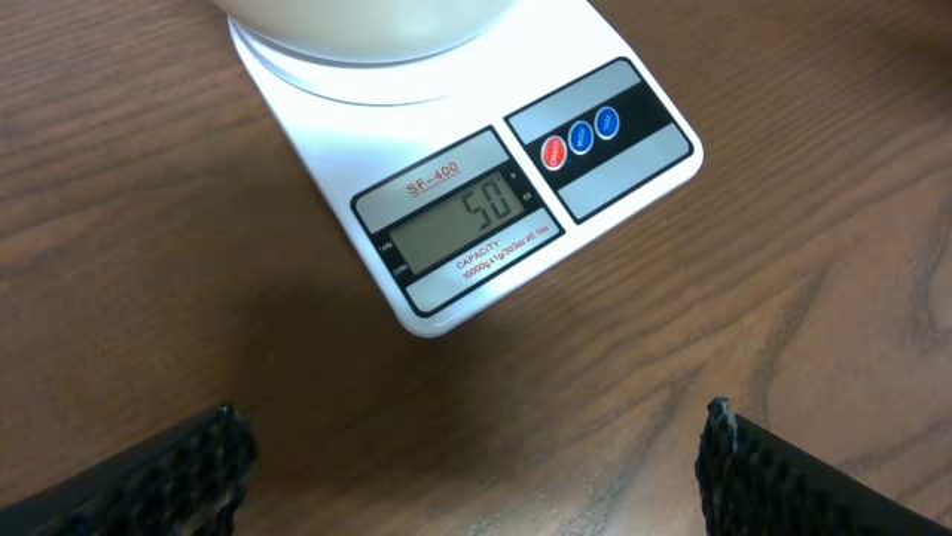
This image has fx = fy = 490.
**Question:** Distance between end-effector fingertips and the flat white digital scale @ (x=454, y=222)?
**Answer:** 0.107 meters

